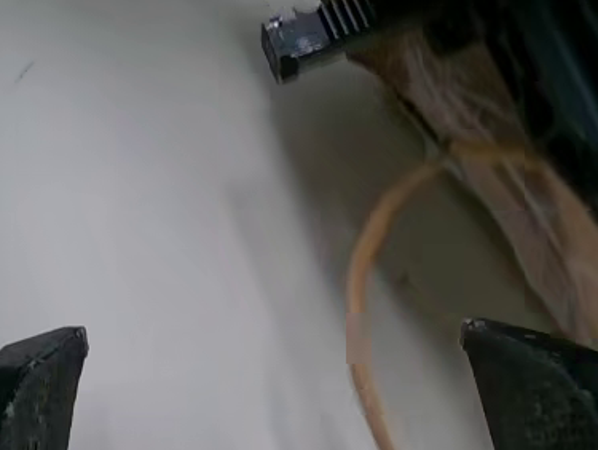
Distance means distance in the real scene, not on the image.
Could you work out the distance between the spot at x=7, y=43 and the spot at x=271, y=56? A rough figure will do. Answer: 102mm
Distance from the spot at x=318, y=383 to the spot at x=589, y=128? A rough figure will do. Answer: 99mm
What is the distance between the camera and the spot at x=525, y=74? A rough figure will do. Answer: 136mm
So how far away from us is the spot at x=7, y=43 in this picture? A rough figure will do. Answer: 204mm
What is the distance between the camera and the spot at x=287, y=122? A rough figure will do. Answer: 230mm
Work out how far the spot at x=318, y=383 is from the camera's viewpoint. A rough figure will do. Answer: 185mm
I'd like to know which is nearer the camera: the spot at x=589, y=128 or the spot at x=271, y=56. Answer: the spot at x=589, y=128
